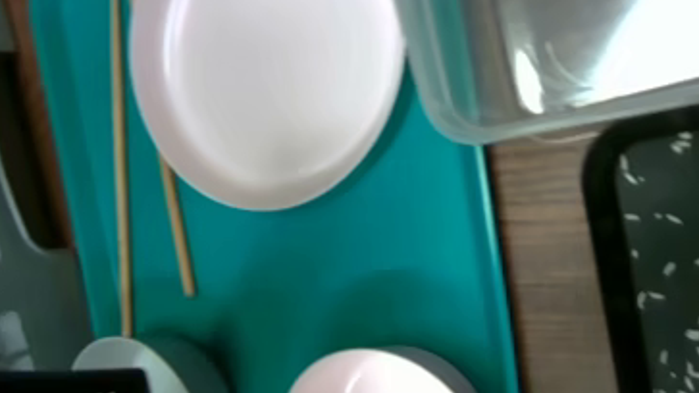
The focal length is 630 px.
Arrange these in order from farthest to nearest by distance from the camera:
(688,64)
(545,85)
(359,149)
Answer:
(359,149)
(545,85)
(688,64)

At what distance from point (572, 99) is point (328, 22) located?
0.139 m

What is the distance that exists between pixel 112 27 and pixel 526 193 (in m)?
0.296

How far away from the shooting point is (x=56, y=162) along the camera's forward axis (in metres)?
0.479

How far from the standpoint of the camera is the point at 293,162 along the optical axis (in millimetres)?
372

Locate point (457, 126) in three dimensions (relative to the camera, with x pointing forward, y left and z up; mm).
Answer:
(229, -40, 25)

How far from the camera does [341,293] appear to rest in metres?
0.369

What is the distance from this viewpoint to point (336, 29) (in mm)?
351

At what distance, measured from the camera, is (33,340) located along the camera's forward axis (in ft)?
1.436

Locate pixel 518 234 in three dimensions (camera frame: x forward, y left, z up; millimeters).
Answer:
(318, -88, -20)

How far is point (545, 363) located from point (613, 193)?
0.310 ft

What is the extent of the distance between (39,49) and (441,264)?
0.321m

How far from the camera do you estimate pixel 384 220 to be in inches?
13.88

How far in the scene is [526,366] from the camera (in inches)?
12.62

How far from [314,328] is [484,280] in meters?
0.113

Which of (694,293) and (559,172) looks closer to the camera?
(694,293)

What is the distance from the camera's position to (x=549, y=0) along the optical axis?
301 mm

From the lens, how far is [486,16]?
313mm

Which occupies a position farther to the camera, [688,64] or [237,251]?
[237,251]

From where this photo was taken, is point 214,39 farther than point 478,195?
Yes

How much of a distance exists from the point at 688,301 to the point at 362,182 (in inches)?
7.02

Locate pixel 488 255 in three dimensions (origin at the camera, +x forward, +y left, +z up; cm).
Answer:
(32.5, -7.3, -3.1)

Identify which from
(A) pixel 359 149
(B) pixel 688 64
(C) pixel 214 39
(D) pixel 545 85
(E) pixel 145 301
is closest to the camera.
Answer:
(B) pixel 688 64
